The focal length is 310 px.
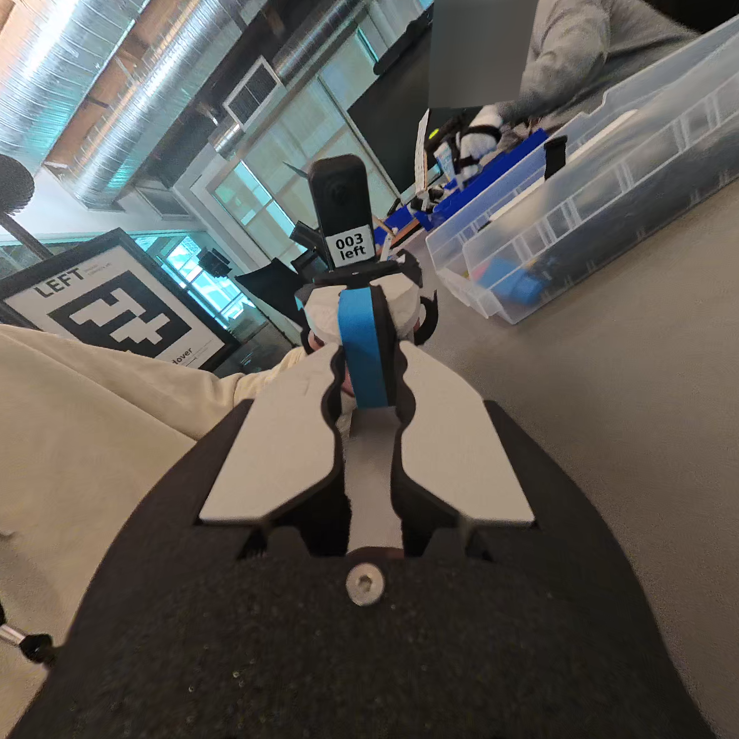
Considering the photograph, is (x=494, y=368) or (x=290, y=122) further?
(x=290, y=122)

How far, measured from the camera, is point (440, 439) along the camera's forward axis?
0.080m

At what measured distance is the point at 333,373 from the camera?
0.344ft

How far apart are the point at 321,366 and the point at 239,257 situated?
215.63 inches

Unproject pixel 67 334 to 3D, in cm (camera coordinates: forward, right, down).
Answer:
(52.0, -50.6, -5.9)

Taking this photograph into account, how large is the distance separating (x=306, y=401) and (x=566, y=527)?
0.069 m

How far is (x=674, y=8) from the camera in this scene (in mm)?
860

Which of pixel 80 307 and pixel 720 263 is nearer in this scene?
pixel 720 263

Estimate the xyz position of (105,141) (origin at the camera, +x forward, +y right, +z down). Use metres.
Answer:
(2.745, -2.339, -2.019)

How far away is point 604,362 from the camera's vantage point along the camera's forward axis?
21.2cm

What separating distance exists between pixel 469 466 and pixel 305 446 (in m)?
0.040

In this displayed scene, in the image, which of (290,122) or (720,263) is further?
(290,122)

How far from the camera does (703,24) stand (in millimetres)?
847

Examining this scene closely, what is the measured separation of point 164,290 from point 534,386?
2.264 feet

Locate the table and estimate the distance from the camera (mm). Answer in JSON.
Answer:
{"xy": [600, 420], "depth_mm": 182}

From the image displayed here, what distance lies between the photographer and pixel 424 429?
0.083 metres

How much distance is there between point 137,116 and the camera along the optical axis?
2670 millimetres

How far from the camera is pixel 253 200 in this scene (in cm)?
486.1
